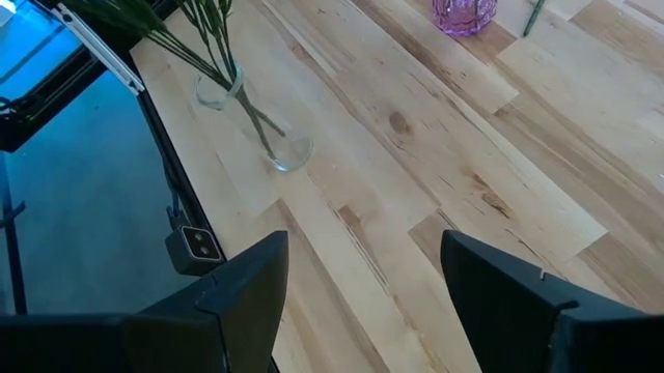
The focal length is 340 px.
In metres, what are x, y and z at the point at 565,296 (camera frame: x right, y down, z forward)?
(0.044, 0.021, 0.064)

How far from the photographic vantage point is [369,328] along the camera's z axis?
0.322m

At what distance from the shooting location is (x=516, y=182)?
0.317m

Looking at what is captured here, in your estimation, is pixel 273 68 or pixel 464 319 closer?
pixel 464 319

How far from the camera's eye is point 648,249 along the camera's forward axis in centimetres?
26.9

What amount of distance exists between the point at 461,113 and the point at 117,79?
21.06 inches

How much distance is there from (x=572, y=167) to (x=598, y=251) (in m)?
0.076

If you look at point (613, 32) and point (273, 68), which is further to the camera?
point (273, 68)

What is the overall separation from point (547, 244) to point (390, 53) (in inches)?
10.61

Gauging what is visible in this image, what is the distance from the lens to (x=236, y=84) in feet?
0.887

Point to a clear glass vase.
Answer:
[254, 122]

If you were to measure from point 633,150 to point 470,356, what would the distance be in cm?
23.0

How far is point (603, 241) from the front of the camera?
0.920 ft

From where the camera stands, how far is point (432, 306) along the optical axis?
1.018 ft

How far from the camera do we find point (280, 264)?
0.302ft

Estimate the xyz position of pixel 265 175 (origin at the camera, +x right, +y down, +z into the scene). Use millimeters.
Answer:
(-88, -15, 417)

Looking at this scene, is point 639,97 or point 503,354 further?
point 639,97

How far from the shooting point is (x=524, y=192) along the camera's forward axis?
31.2 cm
